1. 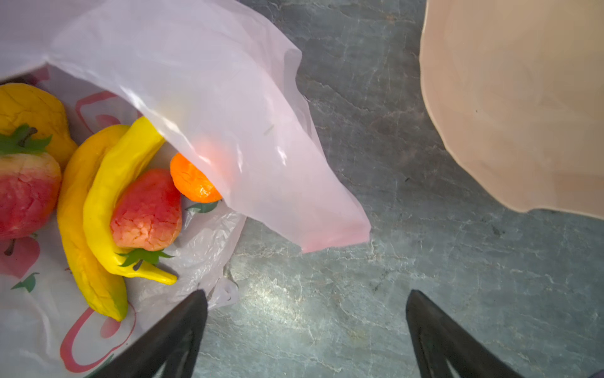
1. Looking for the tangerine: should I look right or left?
left
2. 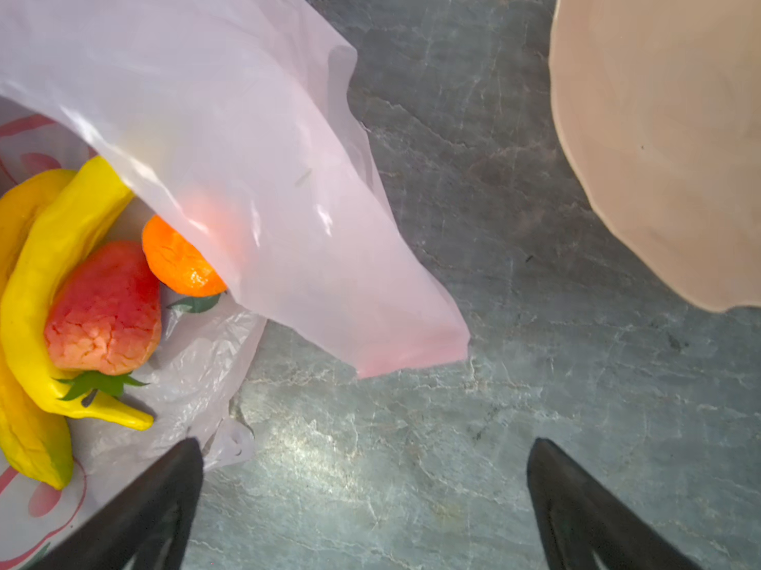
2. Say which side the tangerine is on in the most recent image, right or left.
left
